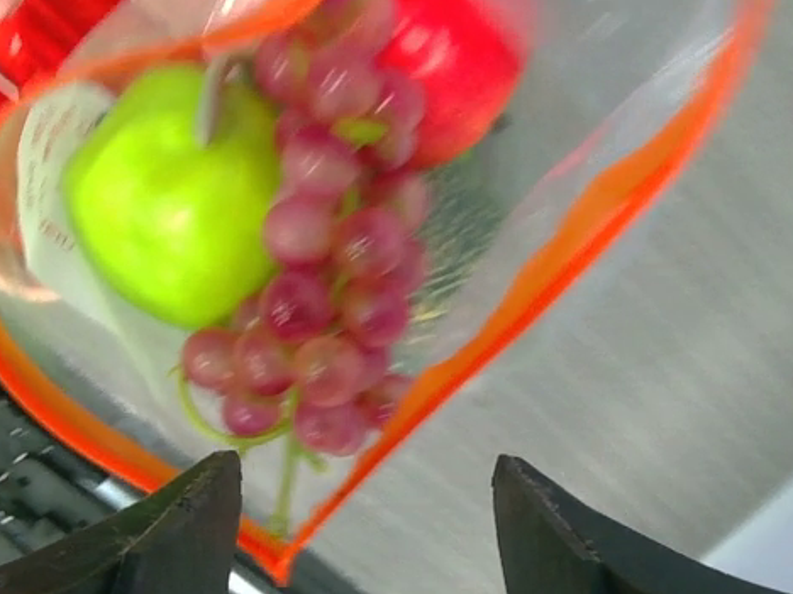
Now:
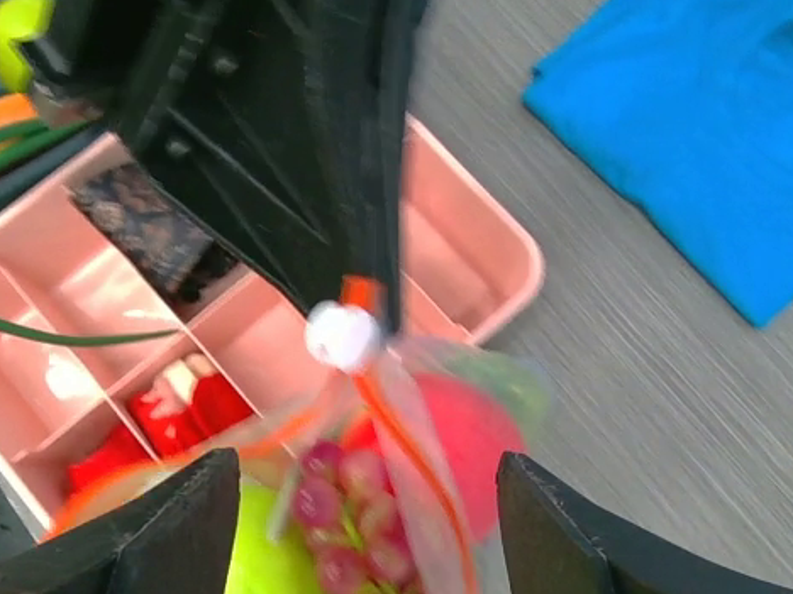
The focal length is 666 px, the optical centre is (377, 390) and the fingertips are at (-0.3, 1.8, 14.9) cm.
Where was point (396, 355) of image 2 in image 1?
out of view
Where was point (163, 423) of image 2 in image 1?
[2, 34]
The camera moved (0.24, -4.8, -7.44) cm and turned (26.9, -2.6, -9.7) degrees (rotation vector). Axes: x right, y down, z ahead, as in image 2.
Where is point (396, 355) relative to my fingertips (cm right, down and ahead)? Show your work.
In image 1: out of view, so can't triangulate
Depth ≈ 17.6 cm
Right of the camera = (x - centre x) × depth / focal length = (396 - 377) × 17.6 / 666 = 0.5 cm
Down from the camera = (y - centre y) × depth / focal length = (355 - 390) × 17.6 / 666 = -0.9 cm
From the fingertips = (right, down, depth) - fingertips = (0.5, -0.9, 17.6) - (-0.3, 1.8, 14.9) = (0.8, -2.7, 2.7) cm
Between the fingers? no
